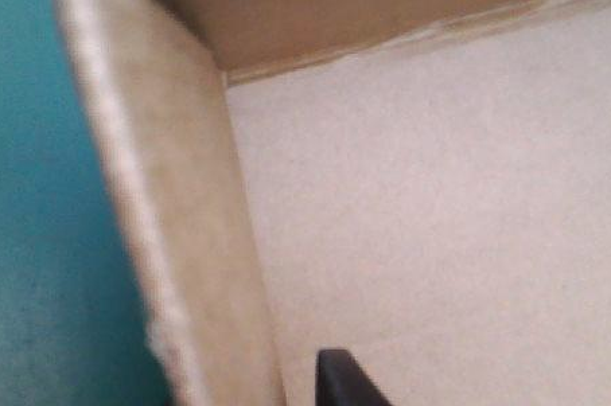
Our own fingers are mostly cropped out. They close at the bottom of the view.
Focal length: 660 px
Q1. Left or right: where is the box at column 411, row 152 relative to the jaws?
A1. Right

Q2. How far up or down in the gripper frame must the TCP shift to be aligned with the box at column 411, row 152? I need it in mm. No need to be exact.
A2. 31 millimetres up

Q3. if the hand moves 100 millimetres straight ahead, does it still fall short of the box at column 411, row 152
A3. No

